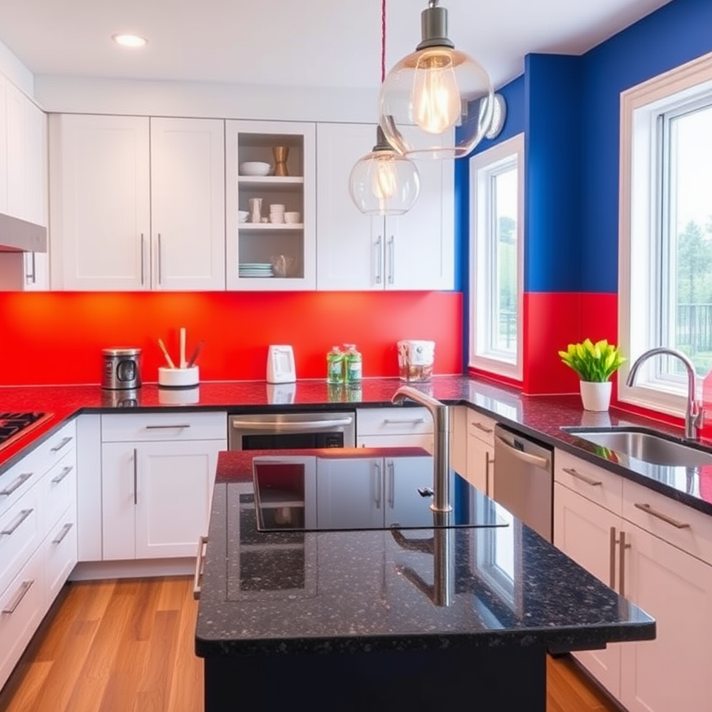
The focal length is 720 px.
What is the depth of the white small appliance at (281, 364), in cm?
402.7
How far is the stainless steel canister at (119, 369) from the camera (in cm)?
380.7
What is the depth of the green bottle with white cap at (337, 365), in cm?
407.8
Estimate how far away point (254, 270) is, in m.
3.932
